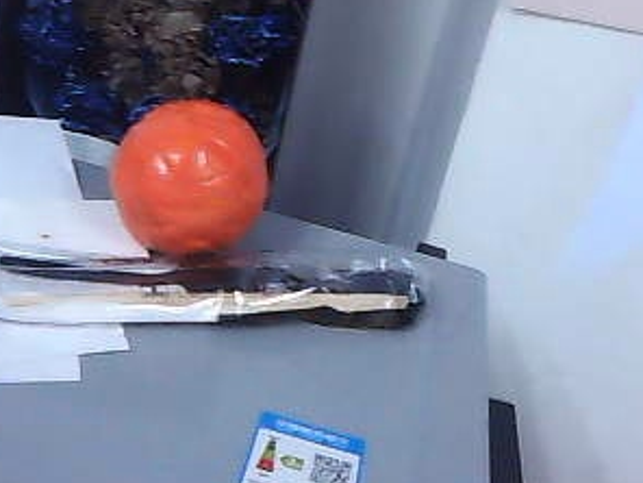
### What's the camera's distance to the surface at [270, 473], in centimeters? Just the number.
39.1

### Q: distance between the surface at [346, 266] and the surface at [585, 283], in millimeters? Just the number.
278

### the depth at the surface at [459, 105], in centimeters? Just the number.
66.5

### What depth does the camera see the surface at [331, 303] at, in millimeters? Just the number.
472

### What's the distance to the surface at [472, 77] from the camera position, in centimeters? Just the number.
64.0

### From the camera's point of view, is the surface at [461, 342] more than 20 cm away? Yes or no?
yes

